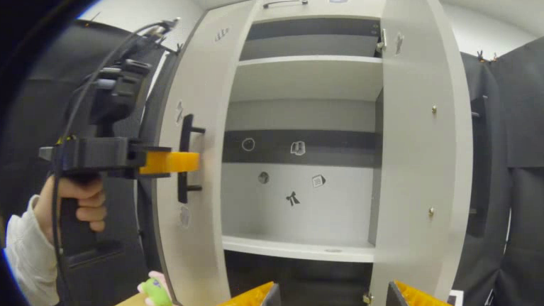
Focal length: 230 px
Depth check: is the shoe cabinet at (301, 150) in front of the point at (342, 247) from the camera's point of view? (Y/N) N
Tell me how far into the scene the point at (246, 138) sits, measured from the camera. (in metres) approximately 0.687 m
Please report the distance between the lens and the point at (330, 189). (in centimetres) approximately 58.8 cm
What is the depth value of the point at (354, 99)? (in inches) approximately 22.7 in
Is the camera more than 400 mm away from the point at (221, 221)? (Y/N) Y
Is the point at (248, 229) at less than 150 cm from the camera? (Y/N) Y
